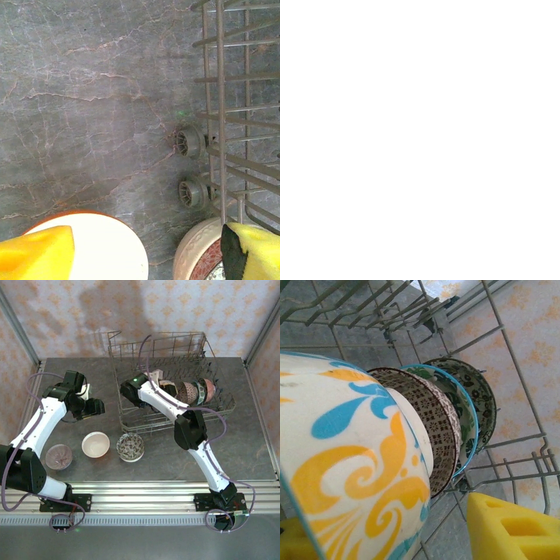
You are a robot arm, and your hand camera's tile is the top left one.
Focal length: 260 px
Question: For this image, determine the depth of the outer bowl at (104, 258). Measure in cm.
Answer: Looks like 20.1 centimeters.

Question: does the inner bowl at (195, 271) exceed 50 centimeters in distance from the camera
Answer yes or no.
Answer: no

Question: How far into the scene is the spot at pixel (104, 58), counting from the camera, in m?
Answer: Approximately 0.228 meters.

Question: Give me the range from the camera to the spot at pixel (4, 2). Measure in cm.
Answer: I'd estimate 19.6 centimeters.

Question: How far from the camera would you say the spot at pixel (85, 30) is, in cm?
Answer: Roughly 21.9 centimeters.

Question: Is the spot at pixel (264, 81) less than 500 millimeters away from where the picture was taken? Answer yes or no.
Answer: yes

